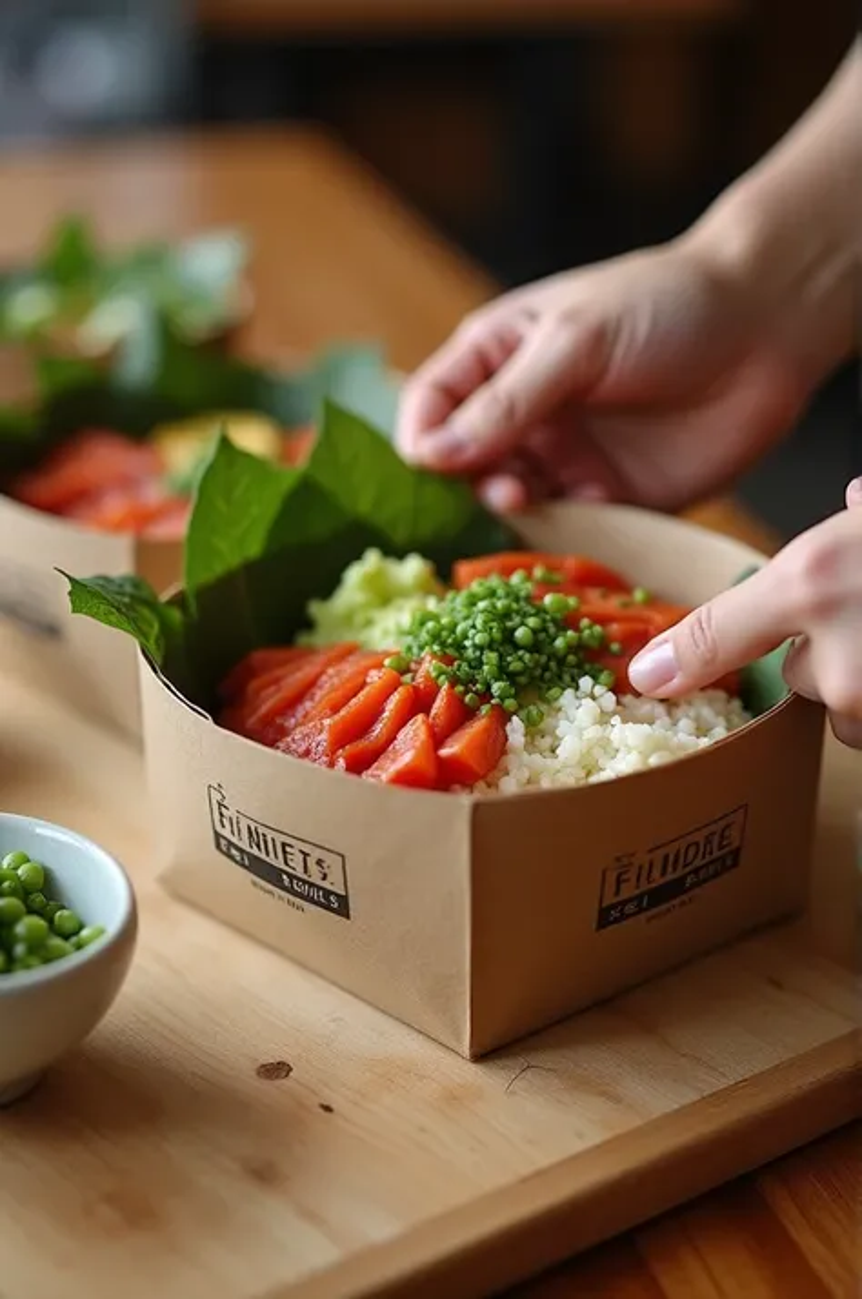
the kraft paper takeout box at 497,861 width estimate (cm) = 13.3
